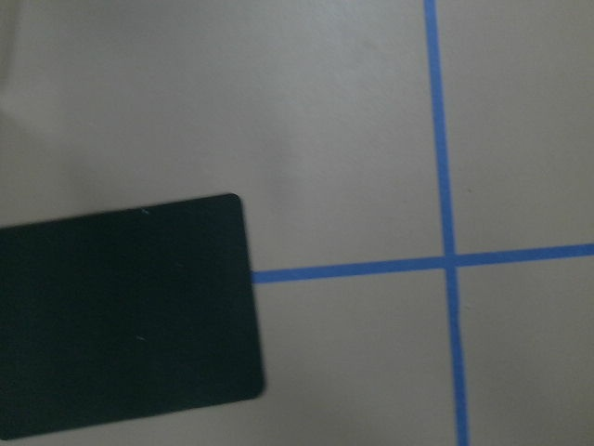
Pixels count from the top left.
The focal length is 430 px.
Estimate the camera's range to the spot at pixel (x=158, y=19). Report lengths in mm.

314 millimeters

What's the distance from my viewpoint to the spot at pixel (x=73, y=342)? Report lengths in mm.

307 millimeters

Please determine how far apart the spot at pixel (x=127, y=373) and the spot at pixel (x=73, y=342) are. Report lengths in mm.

45 millimeters

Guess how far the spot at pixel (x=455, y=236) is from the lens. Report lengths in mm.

328 millimeters

